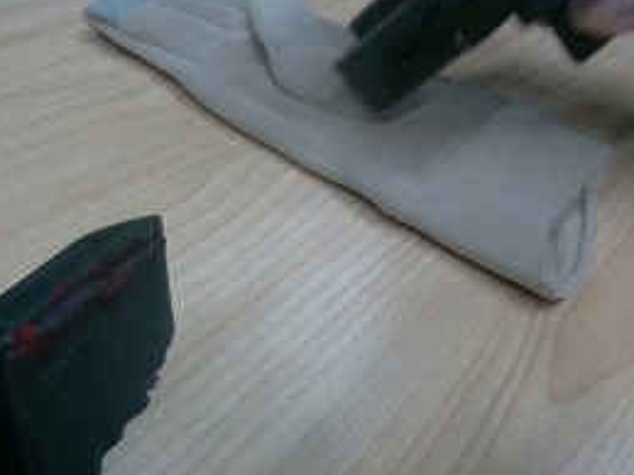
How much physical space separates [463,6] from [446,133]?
0.053 metres

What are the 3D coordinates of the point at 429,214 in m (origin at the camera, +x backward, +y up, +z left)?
(-0.170, 0.008, -0.037)

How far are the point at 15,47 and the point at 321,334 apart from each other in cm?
20.6

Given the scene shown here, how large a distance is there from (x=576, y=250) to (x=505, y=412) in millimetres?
65

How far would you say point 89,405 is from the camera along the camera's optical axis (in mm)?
70

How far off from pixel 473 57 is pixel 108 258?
230mm

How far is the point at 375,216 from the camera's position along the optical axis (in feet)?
0.586

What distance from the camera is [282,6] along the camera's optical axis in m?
0.227

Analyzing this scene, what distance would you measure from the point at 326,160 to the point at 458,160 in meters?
0.047

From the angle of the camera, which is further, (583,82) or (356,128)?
(583,82)

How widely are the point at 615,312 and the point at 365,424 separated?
8.4 centimetres

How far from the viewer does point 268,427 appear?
0.130 meters

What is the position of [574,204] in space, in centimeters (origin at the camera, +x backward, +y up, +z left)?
(-17.0, 1.1, -8.6)

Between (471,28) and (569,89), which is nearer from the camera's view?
(471,28)

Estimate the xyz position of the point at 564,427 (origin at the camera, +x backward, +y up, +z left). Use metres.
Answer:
(-0.128, -0.048, -0.062)

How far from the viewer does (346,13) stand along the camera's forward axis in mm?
285

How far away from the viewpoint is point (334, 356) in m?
0.142

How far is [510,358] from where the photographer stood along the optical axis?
5.56 inches

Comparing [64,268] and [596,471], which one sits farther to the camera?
[596,471]

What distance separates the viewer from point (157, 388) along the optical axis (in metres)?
0.137

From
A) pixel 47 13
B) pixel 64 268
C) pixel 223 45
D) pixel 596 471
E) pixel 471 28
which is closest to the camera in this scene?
pixel 64 268

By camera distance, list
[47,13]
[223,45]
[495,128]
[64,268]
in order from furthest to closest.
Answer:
[47,13] > [223,45] > [495,128] > [64,268]

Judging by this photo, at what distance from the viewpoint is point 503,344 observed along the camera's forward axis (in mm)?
145
